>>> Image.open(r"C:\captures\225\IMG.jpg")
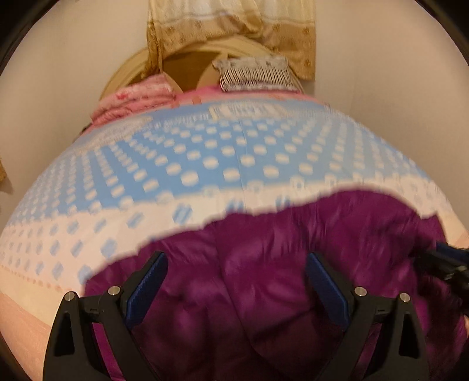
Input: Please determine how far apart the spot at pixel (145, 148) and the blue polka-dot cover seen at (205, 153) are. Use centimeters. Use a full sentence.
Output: Measured point to point, the spot at pixel (145, 148) and the blue polka-dot cover seen at (205, 153) are 19.3 cm apart.
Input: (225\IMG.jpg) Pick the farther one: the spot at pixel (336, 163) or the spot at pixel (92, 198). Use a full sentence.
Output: Between the spot at pixel (336, 163) and the spot at pixel (92, 198), the one lying at greater depth is the spot at pixel (336, 163).
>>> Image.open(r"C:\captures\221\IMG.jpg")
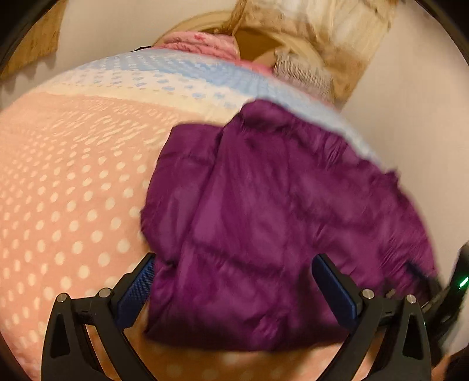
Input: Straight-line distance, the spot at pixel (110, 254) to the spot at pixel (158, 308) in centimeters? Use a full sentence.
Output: The spot at pixel (158, 308) lies at a distance from the spot at pixel (110, 254) of about 4.8 cm.
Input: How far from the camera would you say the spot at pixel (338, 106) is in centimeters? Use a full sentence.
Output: The camera is separated from the spot at pixel (338, 106) by 149.7 cm.
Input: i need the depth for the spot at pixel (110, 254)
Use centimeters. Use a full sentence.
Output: The camera is separated from the spot at pixel (110, 254) by 9.5 cm.
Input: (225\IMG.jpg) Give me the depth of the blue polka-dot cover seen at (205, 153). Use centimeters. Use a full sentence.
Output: From where the picture was taken, the blue polka-dot cover seen at (205, 153) is about 37.7 cm away.
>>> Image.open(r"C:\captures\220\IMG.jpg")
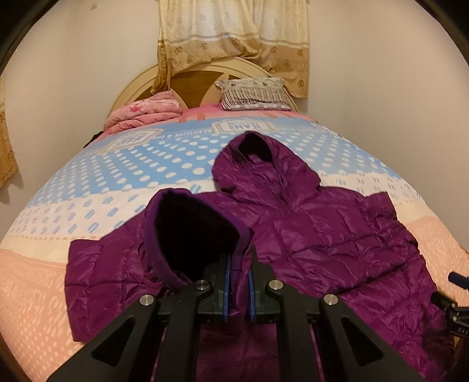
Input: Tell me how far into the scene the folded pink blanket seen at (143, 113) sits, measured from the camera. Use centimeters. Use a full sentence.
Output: The distance from the camera to the folded pink blanket seen at (143, 113) comes out to 100.3 cm.
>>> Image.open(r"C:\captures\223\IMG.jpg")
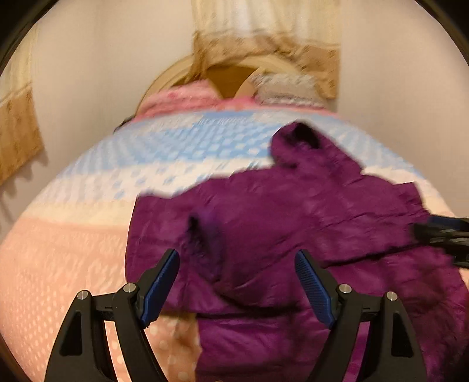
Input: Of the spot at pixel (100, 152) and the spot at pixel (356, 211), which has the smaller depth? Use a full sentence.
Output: Weighing the spot at pixel (100, 152) against the spot at pixel (356, 211) for camera distance, the nearer is the spot at pixel (356, 211).
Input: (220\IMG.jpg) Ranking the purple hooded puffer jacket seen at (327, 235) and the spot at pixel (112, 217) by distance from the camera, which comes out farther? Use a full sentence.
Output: Of the two, the purple hooded puffer jacket seen at (327, 235) and the spot at pixel (112, 217), the farther is the spot at pixel (112, 217).
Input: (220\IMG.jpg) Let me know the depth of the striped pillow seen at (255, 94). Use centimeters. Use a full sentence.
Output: Seen from the camera, the striped pillow seen at (255, 94) lies at a depth of 123.9 cm.
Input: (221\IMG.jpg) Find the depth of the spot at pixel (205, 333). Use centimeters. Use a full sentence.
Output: By my estimate, the spot at pixel (205, 333) is 8.1 cm from the camera.
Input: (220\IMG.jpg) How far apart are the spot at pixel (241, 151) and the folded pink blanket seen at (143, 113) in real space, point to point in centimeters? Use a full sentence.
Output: Taking depth into account, the spot at pixel (241, 151) and the folded pink blanket seen at (143, 113) are 97.7 cm apart.
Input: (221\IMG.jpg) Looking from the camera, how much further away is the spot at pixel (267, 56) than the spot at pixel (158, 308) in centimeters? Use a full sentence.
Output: Relative to the camera, the spot at pixel (267, 56) is deeper than the spot at pixel (158, 308) by 115.6 cm.
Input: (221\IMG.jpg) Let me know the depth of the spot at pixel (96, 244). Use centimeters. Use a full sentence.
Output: In camera coordinates, the spot at pixel (96, 244) has a depth of 9.4 cm.
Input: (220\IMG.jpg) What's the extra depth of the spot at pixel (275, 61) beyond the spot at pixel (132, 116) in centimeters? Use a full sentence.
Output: Seen from the camera, the spot at pixel (275, 61) lies further off than the spot at pixel (132, 116) by about 31.3 cm.
